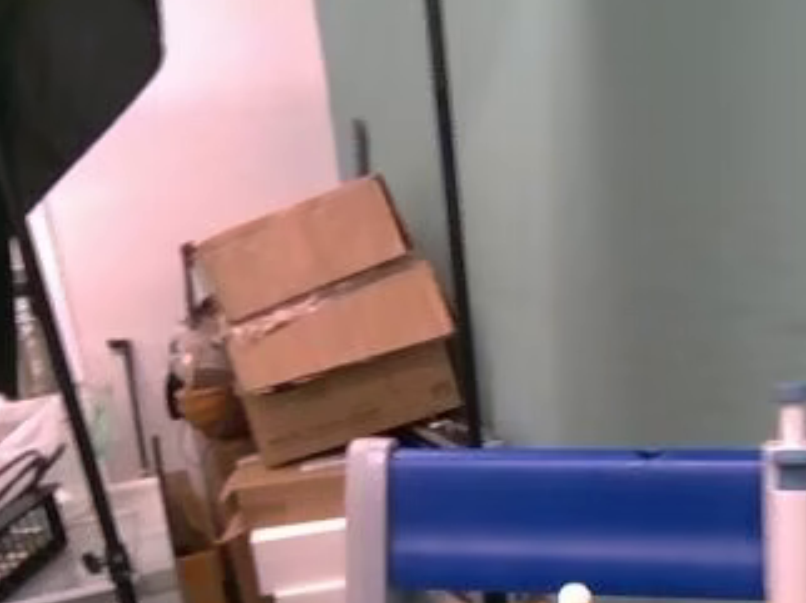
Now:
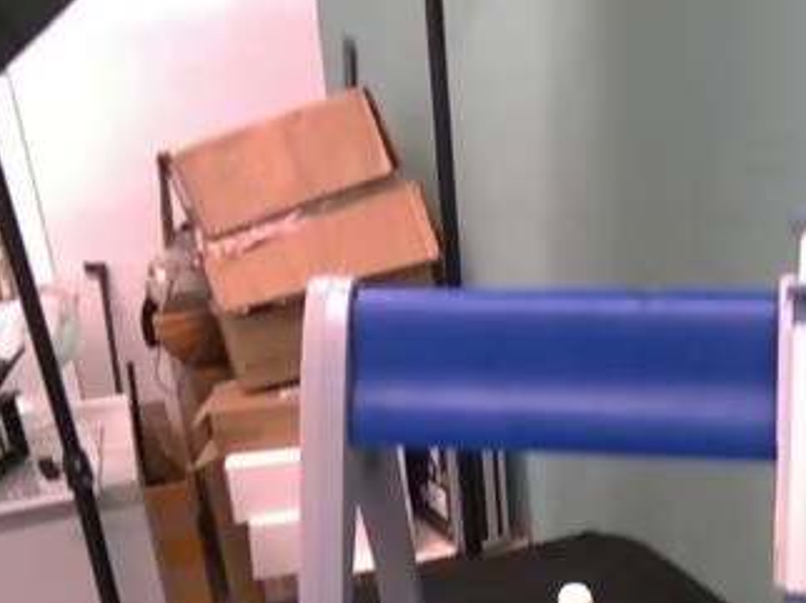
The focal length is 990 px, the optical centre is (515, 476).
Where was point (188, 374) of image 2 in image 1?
[212, 446]
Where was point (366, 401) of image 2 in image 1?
[404, 549]
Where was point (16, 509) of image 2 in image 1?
[59, 600]
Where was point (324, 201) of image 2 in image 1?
[341, 283]
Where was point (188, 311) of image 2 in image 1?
[211, 387]
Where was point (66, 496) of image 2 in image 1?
[106, 587]
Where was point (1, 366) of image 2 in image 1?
[43, 462]
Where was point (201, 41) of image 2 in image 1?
[217, 125]
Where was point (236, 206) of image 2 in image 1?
[257, 291]
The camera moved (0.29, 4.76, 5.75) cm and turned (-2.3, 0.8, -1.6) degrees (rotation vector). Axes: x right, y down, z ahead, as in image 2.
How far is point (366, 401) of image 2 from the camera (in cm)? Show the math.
In image 1: (404, 549)
Lens distortion: small
Corrected for the turn = (404, 549) rotated by (2.3, -0.8, 1.6) degrees = (389, 506)
Parallax in y = 506 - 401 = 105 px
Pixels from centre = 506 - 476 = 30 px
Depth = (focal length × move down - pixels from centre × move ahead) / parallax = (990 × 4.76 - 30 × 5.75) / 105 = (4712.4 - 172.5) / 105 = 4539.9 / 105 = 43.2 cm
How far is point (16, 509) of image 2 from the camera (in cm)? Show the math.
In image 1: (59, 600)
Lens distortion: small
Corrected for the turn = (59, 600) rotated by (2.3, -0.8, 1.6) degrees = (41, 548)
Parallax in y = 548 - 509 = 39 px
Pixels from centre = 548 - 476 = 72 px
Depth = (focal length × move down - pixels from centre × move ahead) / parallax = (990 × 4.76 - 72 × 5.75) / 39 = (4712.4 - 414) / 39 = 4298.4 / 39 = 110.2 cm
